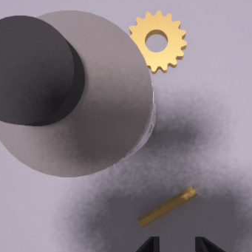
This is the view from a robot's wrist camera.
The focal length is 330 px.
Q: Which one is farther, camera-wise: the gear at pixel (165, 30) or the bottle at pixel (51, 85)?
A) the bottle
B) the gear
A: B
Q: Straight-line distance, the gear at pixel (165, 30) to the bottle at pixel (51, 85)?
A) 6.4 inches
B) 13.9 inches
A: A
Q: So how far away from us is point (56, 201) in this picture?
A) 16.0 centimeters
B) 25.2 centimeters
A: B
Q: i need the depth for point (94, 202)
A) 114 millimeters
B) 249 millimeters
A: B
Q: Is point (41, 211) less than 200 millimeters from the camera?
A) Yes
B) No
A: B
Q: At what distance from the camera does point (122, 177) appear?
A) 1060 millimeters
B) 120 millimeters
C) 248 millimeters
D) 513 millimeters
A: C
